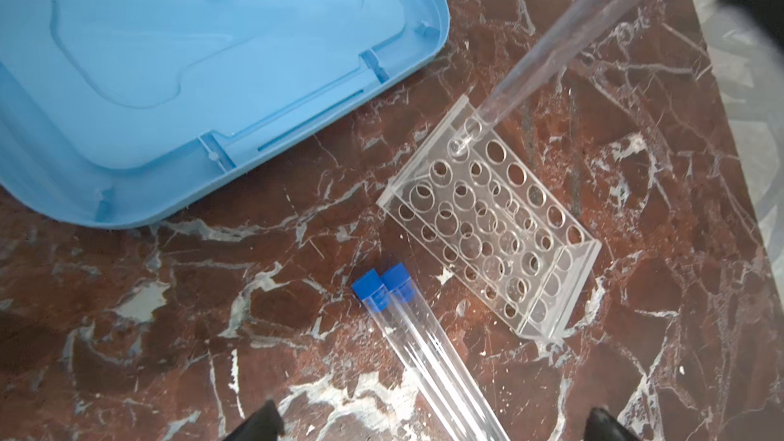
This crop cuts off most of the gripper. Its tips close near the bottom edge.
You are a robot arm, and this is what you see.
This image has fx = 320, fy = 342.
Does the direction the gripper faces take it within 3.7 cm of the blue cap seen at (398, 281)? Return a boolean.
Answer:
True
